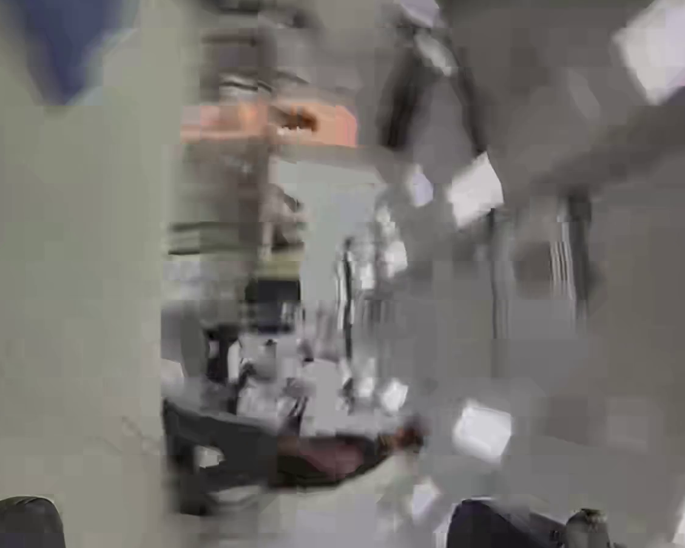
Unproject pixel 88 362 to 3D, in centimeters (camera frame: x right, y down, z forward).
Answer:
(-48.3, 15.7, 51.9)

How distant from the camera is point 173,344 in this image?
2641 millimetres

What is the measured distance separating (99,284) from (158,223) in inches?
17.80

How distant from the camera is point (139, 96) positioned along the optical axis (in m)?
0.74

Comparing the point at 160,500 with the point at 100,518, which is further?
the point at 160,500

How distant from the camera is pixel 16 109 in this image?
288mm

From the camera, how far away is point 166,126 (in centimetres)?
99.8

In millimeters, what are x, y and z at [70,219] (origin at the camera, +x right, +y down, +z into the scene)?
(-460, -118, 468)

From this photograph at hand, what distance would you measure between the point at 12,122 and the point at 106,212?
35.2 cm

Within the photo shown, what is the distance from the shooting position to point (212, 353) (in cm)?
357.7

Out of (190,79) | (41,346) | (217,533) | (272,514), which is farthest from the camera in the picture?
(272,514)

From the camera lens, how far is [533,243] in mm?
3137

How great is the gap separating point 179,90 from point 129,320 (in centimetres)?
88.7

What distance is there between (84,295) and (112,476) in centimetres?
40.6

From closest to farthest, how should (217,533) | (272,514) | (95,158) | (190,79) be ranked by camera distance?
(95,158) < (190,79) < (217,533) < (272,514)

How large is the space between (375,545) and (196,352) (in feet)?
9.12

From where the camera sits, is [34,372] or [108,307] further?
[108,307]

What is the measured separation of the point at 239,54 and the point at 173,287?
2107 mm

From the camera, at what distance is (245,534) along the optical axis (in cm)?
263.7

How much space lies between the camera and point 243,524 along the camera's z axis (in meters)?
2.83

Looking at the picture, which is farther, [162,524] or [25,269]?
[162,524]

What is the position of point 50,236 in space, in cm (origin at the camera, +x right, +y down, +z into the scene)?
(-44.7, -8.3, 40.7)

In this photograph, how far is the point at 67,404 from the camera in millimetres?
417
